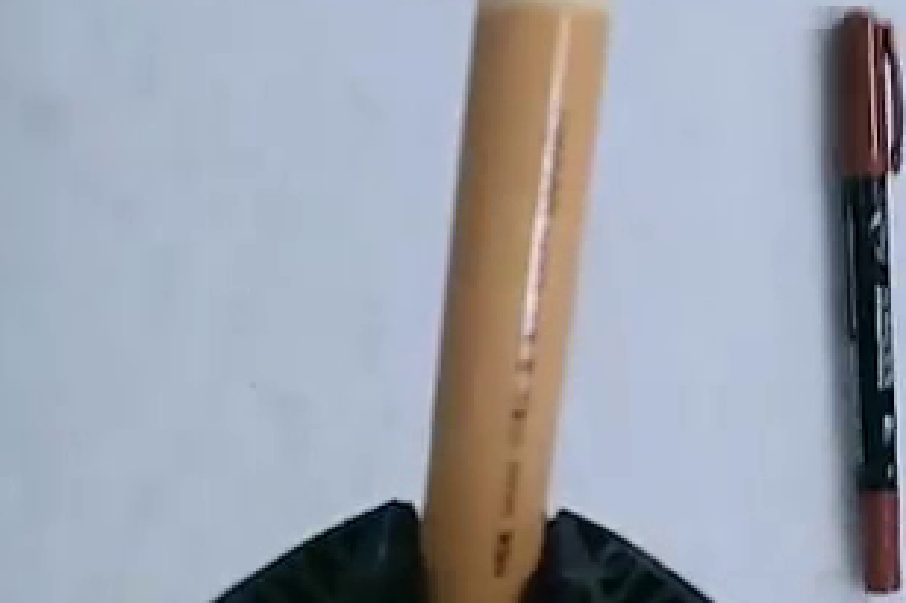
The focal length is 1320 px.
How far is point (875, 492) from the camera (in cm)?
33.9
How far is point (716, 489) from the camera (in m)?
0.33
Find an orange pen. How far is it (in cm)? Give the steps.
Location: (498, 280)
Opposite edges: (433, 424), (556, 438)
Size in the image = √((556 - 433)² + (438 - 424)²) = 124 px
True size ≈ 1.2 cm
Distance from the camera = focal length × true size / size in the image = 1320 × 1.2 / 124 = 12.8 cm
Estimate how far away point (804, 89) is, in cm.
34.2
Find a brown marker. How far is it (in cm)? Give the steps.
Location: (872, 307)
Opposite edges: (866, 10), (866, 589)
Size in the image = 589 - 10 = 579 px
True size ≈ 14.8 cm
Distance from the camera = focal length × true size / size in the image = 1320 × 14.8 / 579 = 33.7 cm
